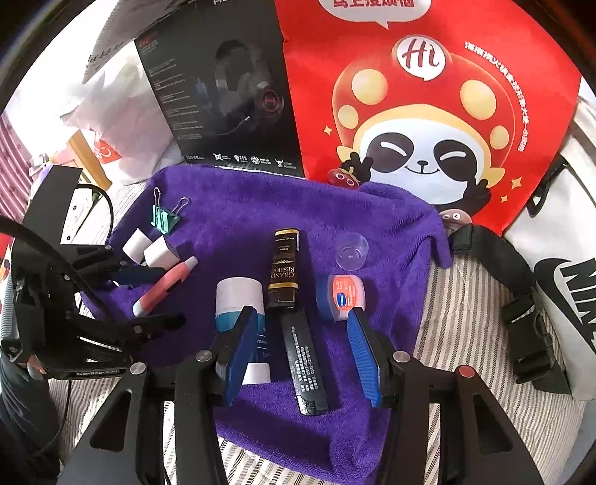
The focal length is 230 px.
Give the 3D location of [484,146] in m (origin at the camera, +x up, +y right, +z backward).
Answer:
(0.080, 0.134, -0.115)

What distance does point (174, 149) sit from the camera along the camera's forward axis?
302 millimetres

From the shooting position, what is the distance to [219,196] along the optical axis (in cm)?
24.5

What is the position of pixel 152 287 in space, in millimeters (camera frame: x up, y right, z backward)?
(-35, -159, -202)

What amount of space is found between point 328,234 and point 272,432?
172mm

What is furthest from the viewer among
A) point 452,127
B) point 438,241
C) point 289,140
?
point 289,140

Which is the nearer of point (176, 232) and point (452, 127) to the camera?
point (452, 127)

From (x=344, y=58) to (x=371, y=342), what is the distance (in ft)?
0.573

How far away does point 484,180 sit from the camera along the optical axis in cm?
13.8

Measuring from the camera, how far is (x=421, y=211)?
0.164m

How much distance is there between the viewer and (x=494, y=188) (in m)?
0.139

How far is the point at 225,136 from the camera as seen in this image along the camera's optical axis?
9.61 inches

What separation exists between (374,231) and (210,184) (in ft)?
0.611

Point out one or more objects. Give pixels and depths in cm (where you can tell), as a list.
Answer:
- pink tube (163,289): 18.7 cm
- black headset box (223,97): 19.3 cm
- clear cap (351,251)
- small blue jar (341,296): 15.6 cm
- striped sheet (465,317): 15.5 cm
- buckle (522,317)

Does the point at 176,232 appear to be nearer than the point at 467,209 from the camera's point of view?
No

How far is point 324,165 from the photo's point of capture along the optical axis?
0.675 ft

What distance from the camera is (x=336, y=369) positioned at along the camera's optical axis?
0.148 m

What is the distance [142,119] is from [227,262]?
257mm
